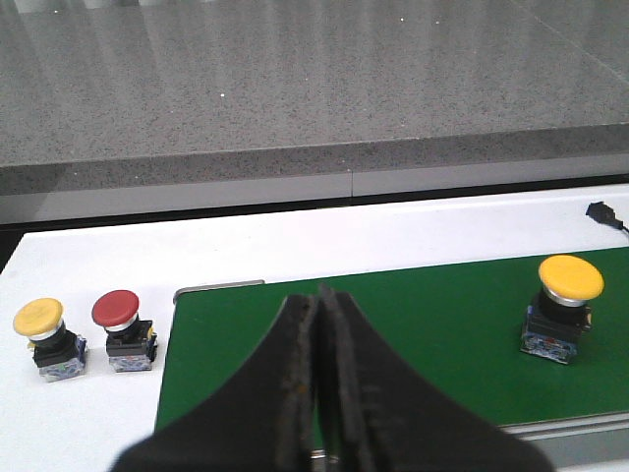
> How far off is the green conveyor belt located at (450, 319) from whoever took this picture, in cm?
38.8cm
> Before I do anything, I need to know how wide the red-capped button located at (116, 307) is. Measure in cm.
3.8cm
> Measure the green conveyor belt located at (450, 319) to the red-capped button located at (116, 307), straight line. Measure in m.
0.278m
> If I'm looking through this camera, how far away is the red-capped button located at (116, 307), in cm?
41.1cm
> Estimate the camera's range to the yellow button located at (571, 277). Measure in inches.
12.6in
